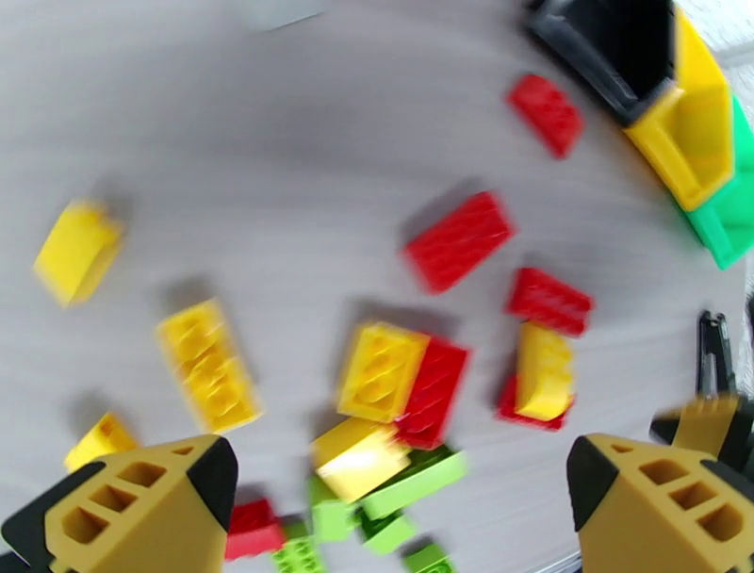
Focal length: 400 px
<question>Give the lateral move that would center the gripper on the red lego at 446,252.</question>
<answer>right: 30 mm</answer>
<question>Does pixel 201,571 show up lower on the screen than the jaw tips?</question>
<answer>yes</answer>
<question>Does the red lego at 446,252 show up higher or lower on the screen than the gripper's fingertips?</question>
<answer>higher</answer>
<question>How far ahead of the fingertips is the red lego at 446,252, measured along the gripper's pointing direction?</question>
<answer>142 mm</answer>
